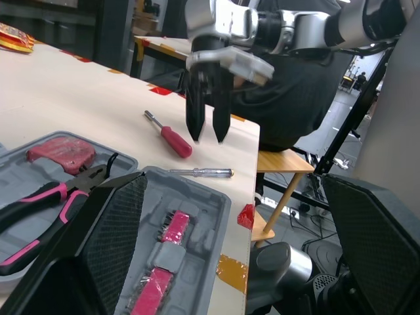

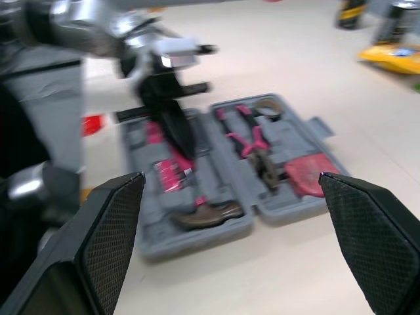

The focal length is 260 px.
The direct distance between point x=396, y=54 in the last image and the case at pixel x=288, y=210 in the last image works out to 15.3 in.
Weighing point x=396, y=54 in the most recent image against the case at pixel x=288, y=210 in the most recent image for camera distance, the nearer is the case at pixel x=288, y=210 in the most recent image.
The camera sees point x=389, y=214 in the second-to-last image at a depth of 2.6 in.
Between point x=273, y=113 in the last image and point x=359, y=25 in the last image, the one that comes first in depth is point x=273, y=113 in the last image.
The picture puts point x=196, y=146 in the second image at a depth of 12.7 in.
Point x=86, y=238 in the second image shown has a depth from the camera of 2.3 in.
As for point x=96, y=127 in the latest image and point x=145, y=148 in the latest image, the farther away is point x=96, y=127 in the latest image.
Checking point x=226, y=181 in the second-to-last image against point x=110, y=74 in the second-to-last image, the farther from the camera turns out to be point x=110, y=74 in the second-to-last image.
